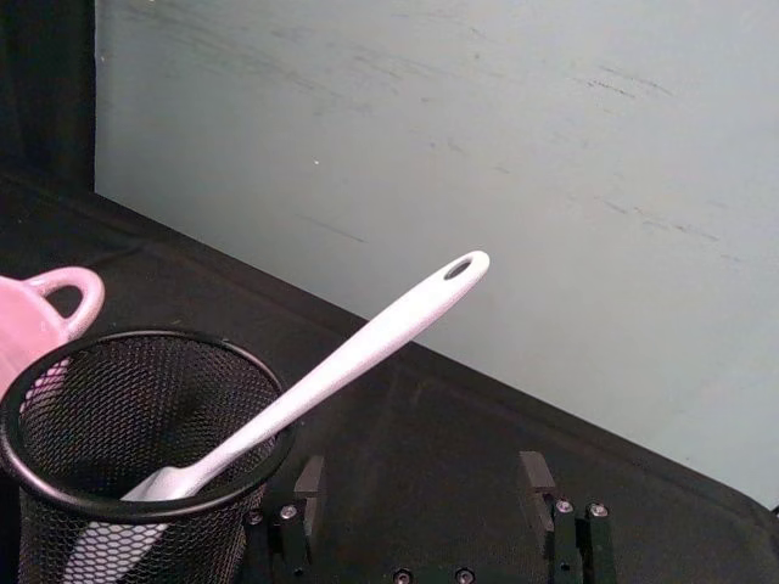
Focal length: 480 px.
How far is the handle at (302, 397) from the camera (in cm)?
16.1
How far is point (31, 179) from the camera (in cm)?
48.6
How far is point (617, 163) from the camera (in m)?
0.610
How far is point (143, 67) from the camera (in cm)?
76.9
